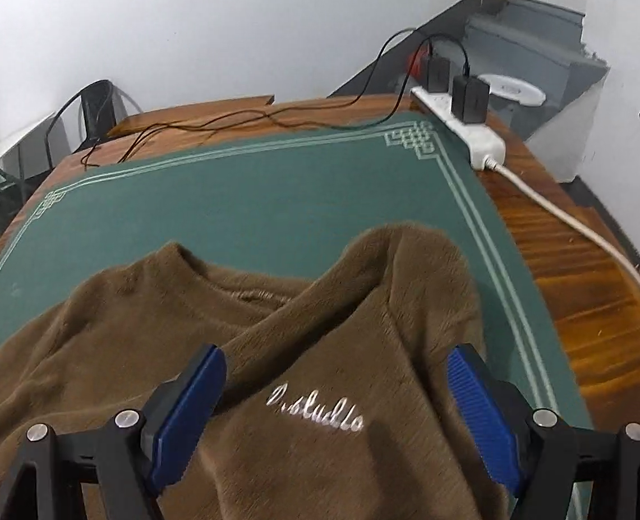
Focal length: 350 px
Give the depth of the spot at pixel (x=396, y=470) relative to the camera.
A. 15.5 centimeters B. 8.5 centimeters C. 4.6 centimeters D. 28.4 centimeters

A

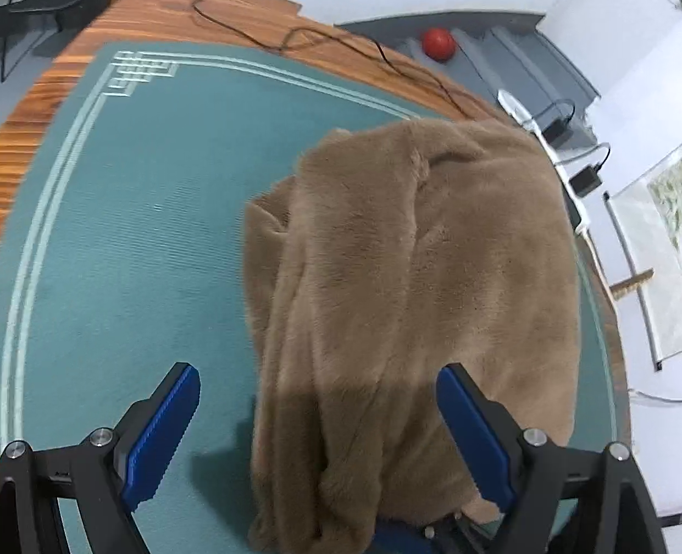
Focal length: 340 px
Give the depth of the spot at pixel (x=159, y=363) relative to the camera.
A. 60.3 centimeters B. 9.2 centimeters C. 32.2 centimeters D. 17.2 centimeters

D

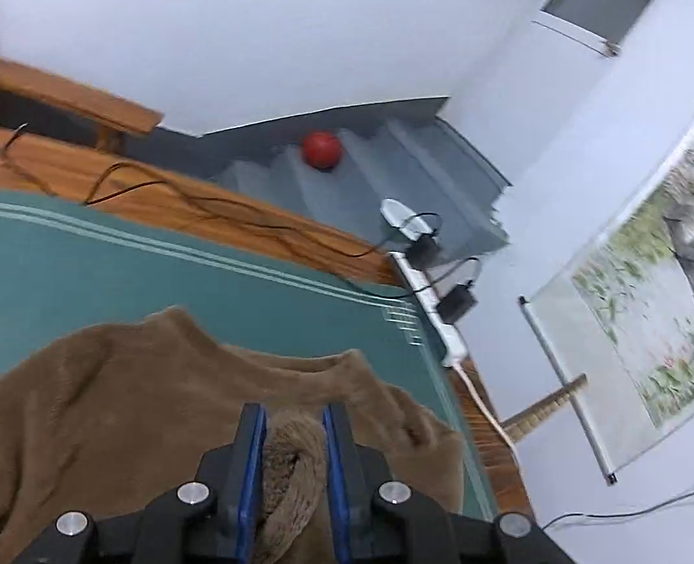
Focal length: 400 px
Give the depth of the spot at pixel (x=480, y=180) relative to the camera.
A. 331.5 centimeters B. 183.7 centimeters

B

